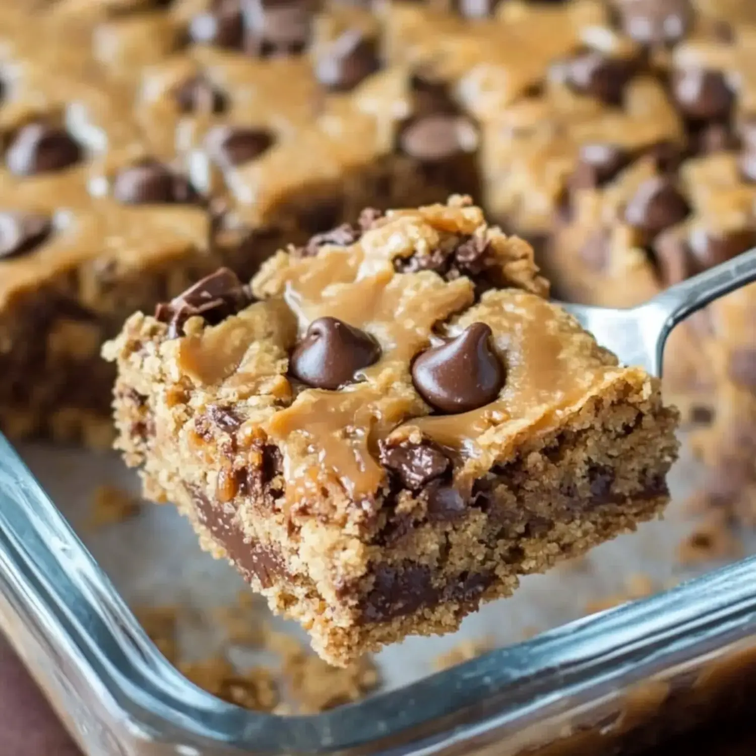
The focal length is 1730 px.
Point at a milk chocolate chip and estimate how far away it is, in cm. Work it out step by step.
Position in the image: (459, 372)
Endpoints: (420, 395), (494, 352)
Apparent span = sqrt((494 - 420)^2 + (395 - 352)^2) = 86 px
Actual span: about 1.1 cm
Depth = focal length * actual span / apparent span = 1730 * 1.1 / 86 = 22.1 cm
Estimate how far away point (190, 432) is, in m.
0.214
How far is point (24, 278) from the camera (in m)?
0.273
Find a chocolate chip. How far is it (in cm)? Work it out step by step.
Position in the image: (205, 302)
Endpoints: (158, 320), (245, 286)
Apparent span = sqrt((245 - 158)^2 + (320 - 286)^2) = 93 px
Actual span: about 1.2 cm
Depth = focal length * actual span / apparent span = 1730 * 1.2 / 93 = 22.3 cm
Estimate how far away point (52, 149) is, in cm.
29.1
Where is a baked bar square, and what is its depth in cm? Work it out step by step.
Position in the image: (390, 424)
Endpoints: (118, 401), (676, 451)
Apparent span = sqrt((676 - 118)^2 + (451 - 401)^2) = 560 px
Actual span: about 7.0 cm
Depth = focal length * actual span / apparent span = 1730 * 7.0 / 560 = 21.6 cm
